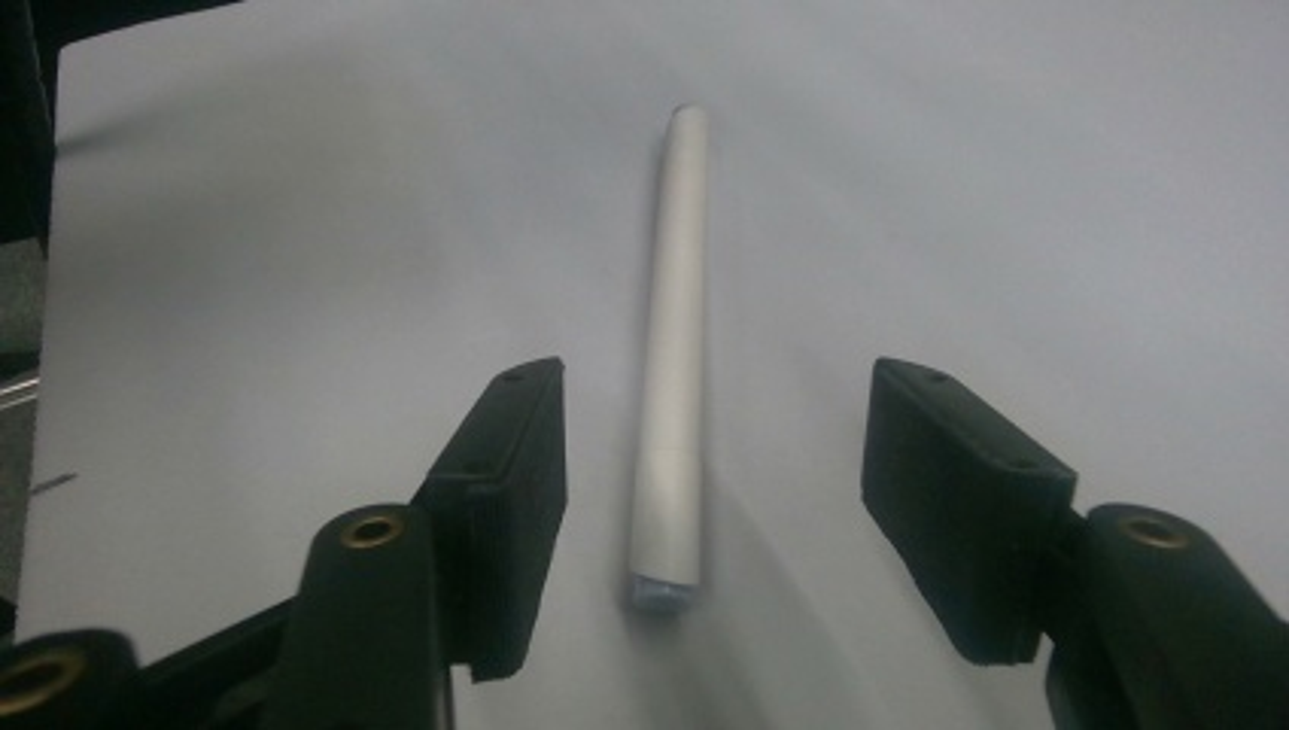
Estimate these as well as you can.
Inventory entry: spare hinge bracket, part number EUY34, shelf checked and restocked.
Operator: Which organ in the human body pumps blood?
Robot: The heart
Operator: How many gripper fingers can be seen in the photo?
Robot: Two gripper fingers can be seen.
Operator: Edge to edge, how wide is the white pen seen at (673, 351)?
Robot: around 13mm
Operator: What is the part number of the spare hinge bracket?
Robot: The part number is EUY34.
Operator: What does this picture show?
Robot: A slim white cylindrical object lies on a pale surface between the two dark fingers of a gripper.
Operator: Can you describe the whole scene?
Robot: A dark gripper with open jaws reaches in from the bottom of the view over a plain, light grey or white surface. A thin white rod-like object lies lengthwise between the jaws. Darker areas are visible past the edge of the surface on the left.
